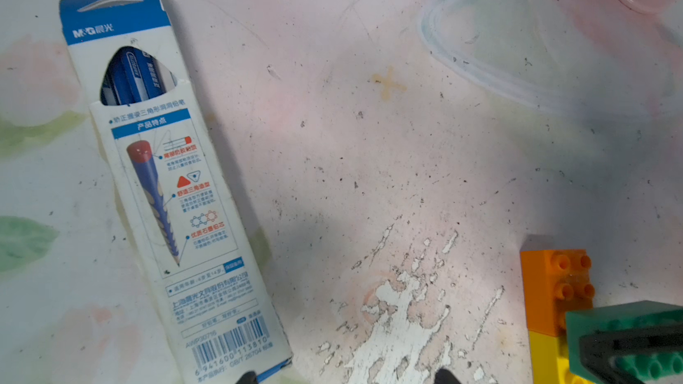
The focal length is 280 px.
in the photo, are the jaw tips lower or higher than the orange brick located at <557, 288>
The jaw tips are lower in the photo.

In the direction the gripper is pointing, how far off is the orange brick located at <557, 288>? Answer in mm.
About 66 mm.

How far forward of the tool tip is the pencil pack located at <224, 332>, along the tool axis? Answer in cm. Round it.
3 cm along the approach axis.

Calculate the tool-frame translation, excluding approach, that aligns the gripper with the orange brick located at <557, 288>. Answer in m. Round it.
The alignment correction needed for the orange brick located at <557, 288> in the gripper's own frame is 0.13 m to the right and 0.02 m down.

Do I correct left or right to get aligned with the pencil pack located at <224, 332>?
It's left for the pencil pack located at <224, 332>.

